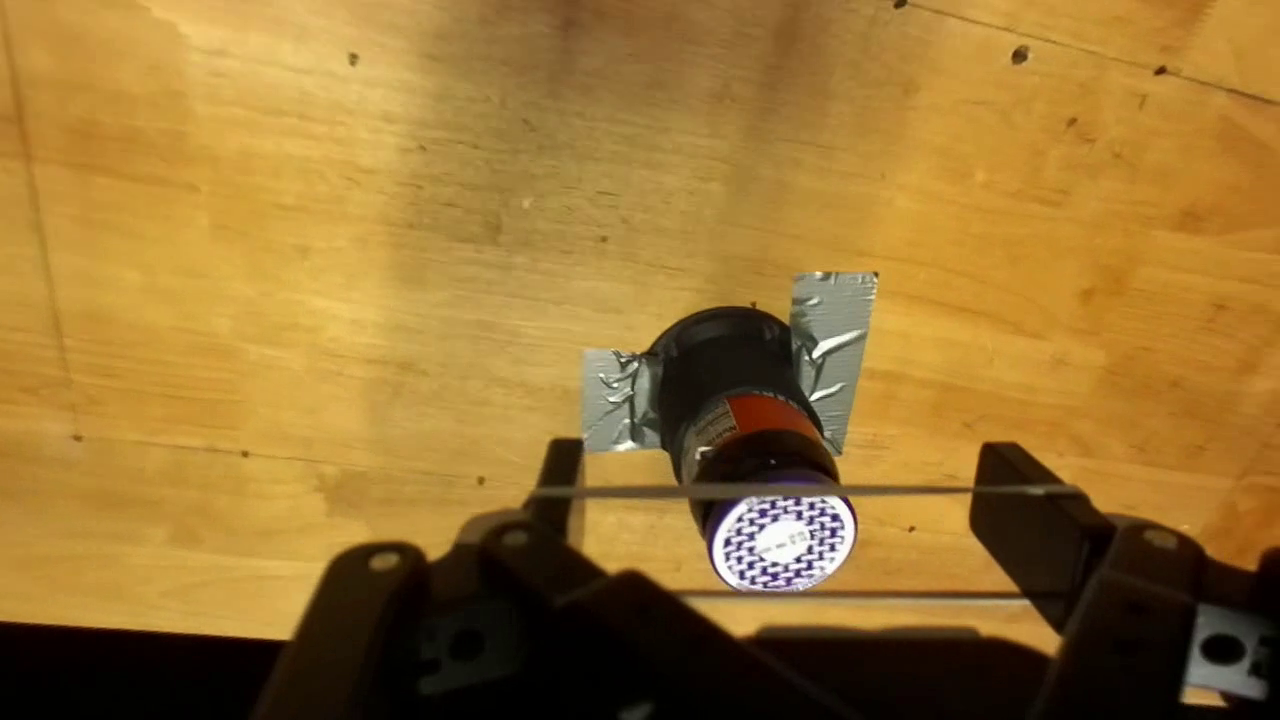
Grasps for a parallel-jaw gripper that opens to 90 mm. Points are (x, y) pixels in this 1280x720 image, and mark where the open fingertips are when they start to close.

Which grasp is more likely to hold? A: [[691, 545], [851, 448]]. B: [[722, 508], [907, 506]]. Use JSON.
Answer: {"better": "A", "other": "finger_hits_object"}

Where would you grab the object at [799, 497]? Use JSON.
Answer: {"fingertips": [[676, 530], [860, 453]]}

